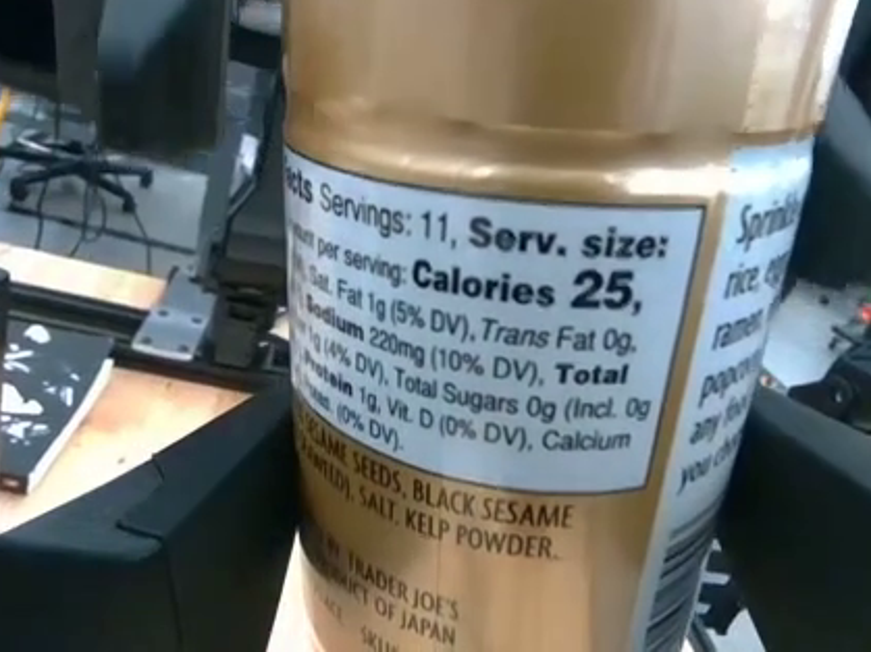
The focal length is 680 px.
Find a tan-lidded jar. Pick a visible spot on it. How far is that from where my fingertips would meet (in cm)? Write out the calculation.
Where the fingertips would meet: pixel (498, 403), depth ~ 11.0 cm
Tan-lidded jar: pixel (562, 61), depth ~ 5.3 cm
Forward = object depth - fingertip depth = 5.3 - 11.0 = -5.7 cm
Right of the fingertips ~ 0.0 cm
Down from the fingertips ~ -3.7 cm
Total distance = sqrt(forward**2 + right**2 + down**2) = sqrt((-5.7)**2 + 0.0**2 + (-3.7)**2) = 6.8 cm
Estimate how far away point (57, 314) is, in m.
0.588
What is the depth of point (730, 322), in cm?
6.5
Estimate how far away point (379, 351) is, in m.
0.066
